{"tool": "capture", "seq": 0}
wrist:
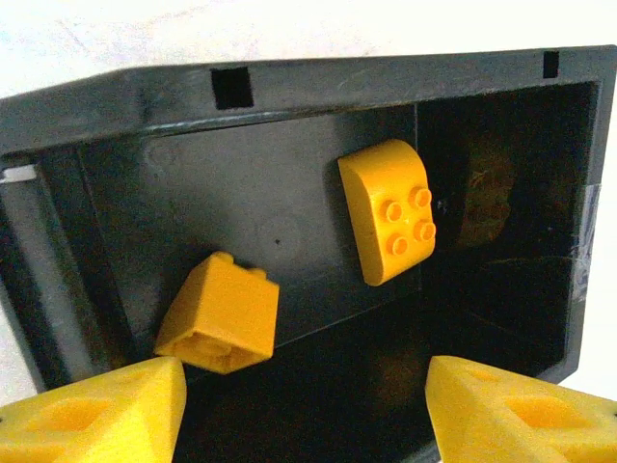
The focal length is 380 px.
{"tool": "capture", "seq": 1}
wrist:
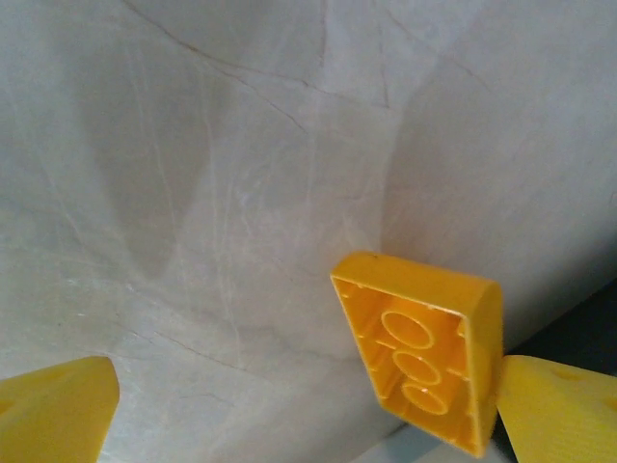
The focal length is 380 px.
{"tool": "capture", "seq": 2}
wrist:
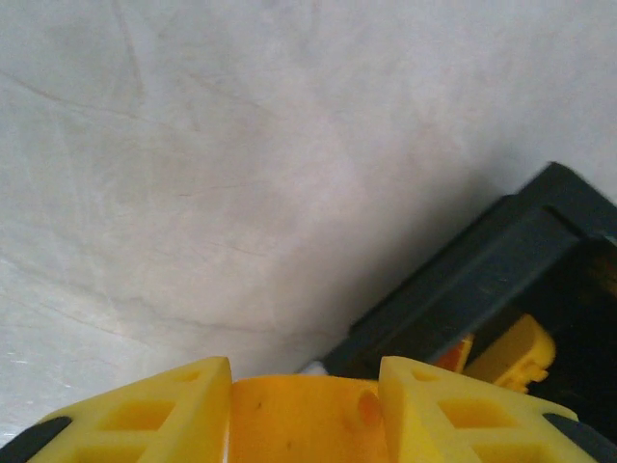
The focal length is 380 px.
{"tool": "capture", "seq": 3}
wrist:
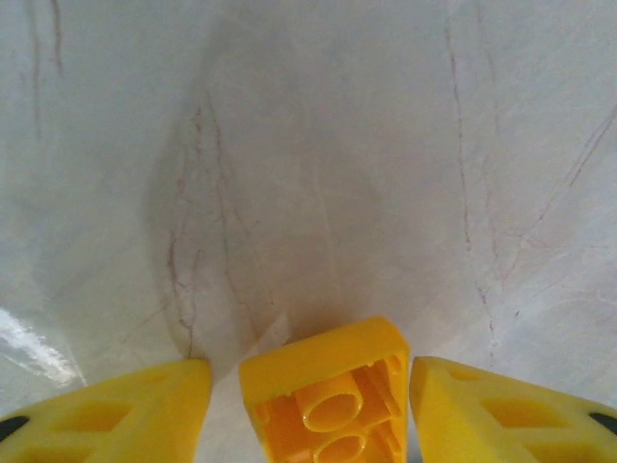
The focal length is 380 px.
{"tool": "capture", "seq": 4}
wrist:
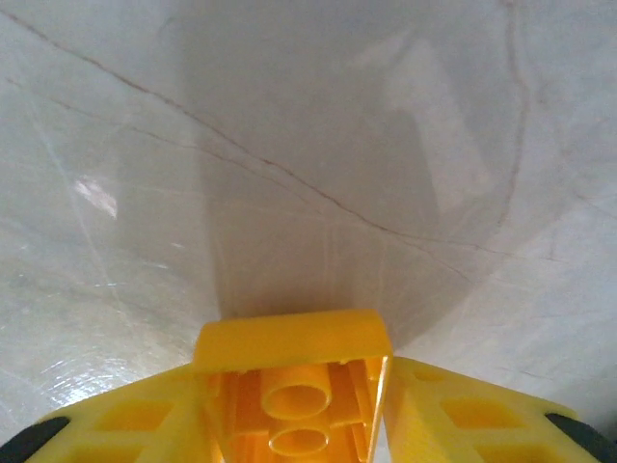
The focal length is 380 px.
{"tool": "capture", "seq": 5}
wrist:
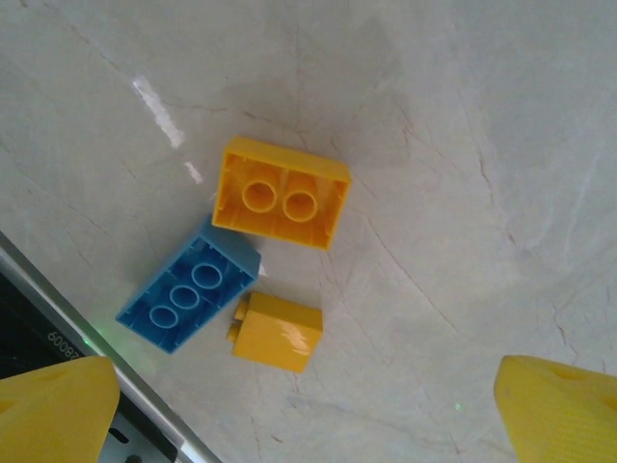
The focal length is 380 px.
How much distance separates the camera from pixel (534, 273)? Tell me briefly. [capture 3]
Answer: Maybe 10.7cm.
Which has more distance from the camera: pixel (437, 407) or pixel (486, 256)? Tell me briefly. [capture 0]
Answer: Pixel (486, 256).
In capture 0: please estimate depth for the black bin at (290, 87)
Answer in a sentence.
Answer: It's about 7.3cm away.
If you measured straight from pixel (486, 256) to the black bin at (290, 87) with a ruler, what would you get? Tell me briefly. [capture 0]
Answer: Close to 12.8cm.
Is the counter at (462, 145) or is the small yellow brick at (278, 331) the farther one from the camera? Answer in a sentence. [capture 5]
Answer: I think the small yellow brick.
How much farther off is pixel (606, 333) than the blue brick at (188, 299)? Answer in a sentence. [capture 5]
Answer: My estimate is 3.2cm.
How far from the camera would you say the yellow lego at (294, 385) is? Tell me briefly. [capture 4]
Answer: About 7.3cm from the camera.
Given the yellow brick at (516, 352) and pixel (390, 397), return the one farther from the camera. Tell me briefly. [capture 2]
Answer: Farther: the yellow brick at (516, 352)
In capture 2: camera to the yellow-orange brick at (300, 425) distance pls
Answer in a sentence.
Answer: It's 7.5cm away.
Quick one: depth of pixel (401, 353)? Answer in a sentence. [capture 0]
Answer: The depth is 15.7cm.
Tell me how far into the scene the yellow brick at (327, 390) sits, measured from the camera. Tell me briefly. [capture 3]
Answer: Around 7.9cm.
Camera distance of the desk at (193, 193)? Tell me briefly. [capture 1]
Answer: Roughly 8.1cm.
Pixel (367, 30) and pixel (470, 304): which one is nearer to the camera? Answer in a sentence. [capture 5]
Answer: Pixel (367, 30) is nearer the lens.
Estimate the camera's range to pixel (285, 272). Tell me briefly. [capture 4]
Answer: Estimated at 7.8cm.
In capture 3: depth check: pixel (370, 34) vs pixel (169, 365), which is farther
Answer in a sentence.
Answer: I'd go with pixel (169, 365).
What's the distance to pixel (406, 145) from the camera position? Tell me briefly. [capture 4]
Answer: Close to 6.3cm.
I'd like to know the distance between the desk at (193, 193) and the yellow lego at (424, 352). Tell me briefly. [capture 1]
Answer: Looks like 6.3cm.
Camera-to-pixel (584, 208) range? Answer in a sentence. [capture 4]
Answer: I'd estimate 7.4cm.
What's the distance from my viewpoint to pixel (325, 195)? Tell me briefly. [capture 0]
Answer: Around 16.7cm.
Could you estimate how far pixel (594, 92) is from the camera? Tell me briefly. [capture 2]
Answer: 16.2cm or so.
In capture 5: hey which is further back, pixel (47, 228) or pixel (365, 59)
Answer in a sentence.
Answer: Pixel (47, 228) is more distant.
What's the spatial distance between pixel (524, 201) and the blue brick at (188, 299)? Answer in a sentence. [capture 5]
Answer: My estimate is 15.7cm.
